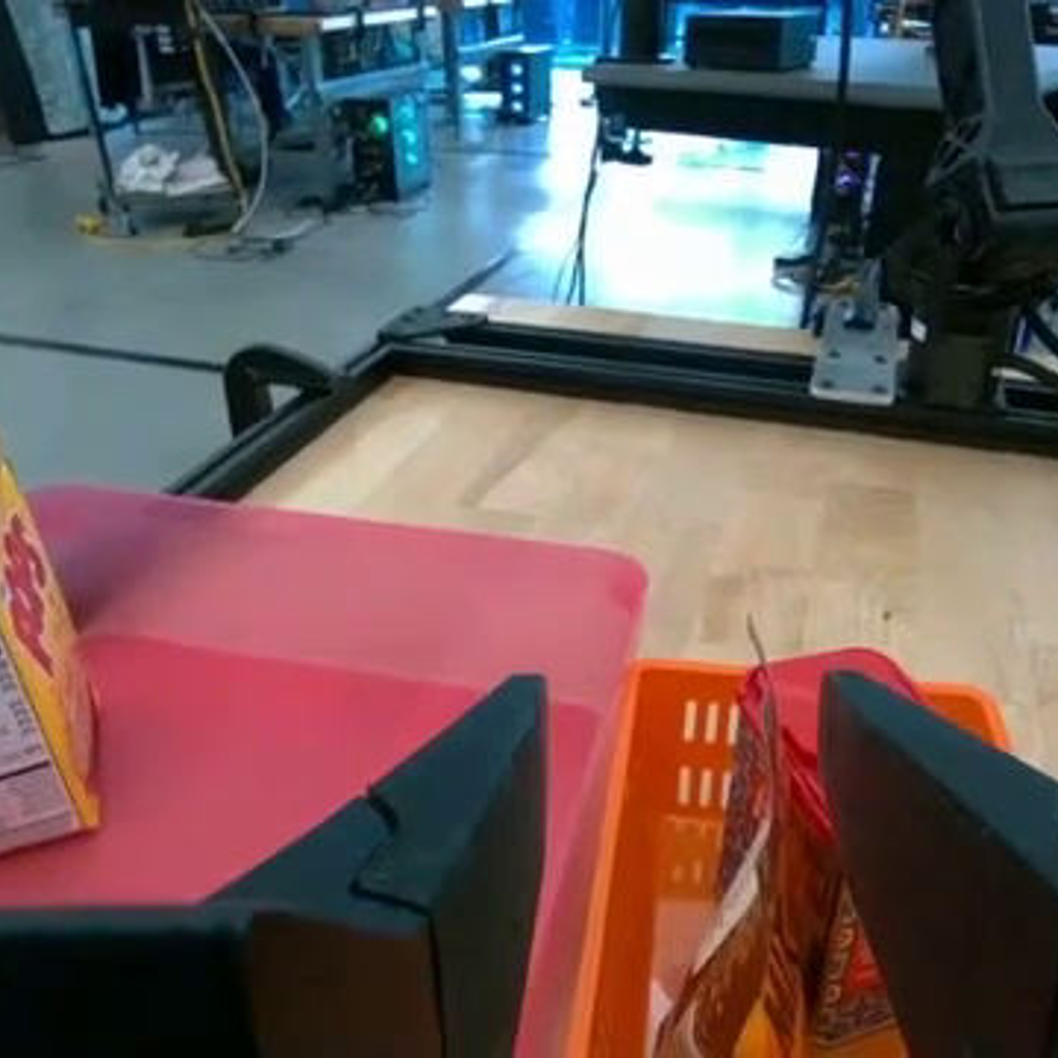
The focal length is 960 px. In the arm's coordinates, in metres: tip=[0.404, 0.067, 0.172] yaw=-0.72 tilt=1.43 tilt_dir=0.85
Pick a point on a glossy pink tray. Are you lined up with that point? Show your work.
Glossy pink tray: pixel (292, 633)
Going straight down, the gripper lands: below the image
Offset right in the image ≈ -0.133 m
Offset up in the image ≈ 0.238 m
Image right, in the arm's axes = (cos(yaw), sin(yaw)) = (cos(-0.72), sin(-0.72)) = (0.752, -0.659)
Image up, in the arm's axes = (-sin(yaw), cos(yaw)) = (0.659, 0.752)
Move = offset right * image right + offset up * image up = -0.133 * (0.752, -0.659) + 0.238 * (0.659, 0.752) = (0.057, 0.267) m
Target = tip + move = (0.404, 0.067) + (0.057, 0.267) = (0.461, 0.334) m
Distance to move = sqrt(0.057^2 + 0.267^2) = 0.273 m
Lined up (within 0.02 m)? 0.273 >= 0.02, so no
